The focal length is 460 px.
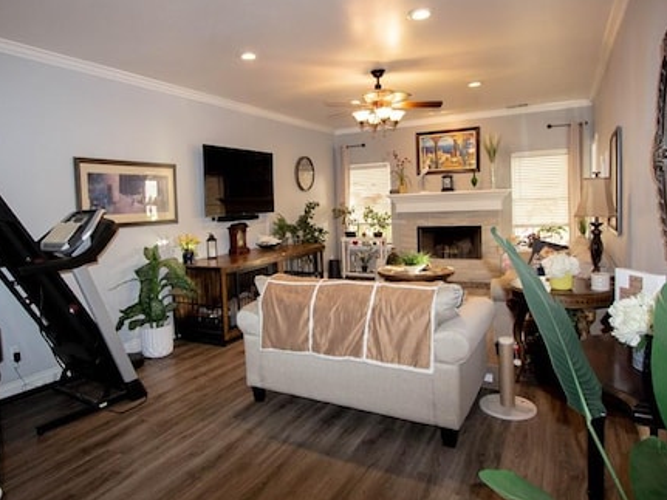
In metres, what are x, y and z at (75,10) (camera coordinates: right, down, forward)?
(-1.66, -1.54, 2.75)

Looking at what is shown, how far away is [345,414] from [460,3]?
9.29ft

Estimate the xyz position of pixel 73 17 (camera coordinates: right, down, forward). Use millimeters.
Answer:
(-1734, -1549, 2861)

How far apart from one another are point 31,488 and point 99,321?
1016 millimetres

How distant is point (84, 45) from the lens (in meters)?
3.36

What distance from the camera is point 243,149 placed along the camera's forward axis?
5.80 m

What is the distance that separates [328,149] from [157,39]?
488 cm

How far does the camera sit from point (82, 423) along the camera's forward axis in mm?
2970

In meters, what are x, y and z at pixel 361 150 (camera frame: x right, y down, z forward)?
(0.46, -1.74, 8.04)

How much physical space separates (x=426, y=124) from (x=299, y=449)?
5965 mm

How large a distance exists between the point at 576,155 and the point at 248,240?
4663mm

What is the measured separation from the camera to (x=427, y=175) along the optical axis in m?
7.60

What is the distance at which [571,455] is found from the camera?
2.67 metres

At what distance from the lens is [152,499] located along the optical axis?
224 cm

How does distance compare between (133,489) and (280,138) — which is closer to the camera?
(133,489)

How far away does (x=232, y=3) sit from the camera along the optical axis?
2.82 metres

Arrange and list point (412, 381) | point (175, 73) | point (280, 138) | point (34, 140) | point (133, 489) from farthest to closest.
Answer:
point (280, 138) → point (175, 73) → point (34, 140) → point (412, 381) → point (133, 489)

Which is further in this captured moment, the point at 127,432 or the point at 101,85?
the point at 101,85

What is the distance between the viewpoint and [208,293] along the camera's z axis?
470cm

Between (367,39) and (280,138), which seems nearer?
(367,39)

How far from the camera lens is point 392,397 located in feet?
9.19

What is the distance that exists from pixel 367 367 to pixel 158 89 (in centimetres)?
348

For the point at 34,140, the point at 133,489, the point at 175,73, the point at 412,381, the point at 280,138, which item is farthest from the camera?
the point at 280,138
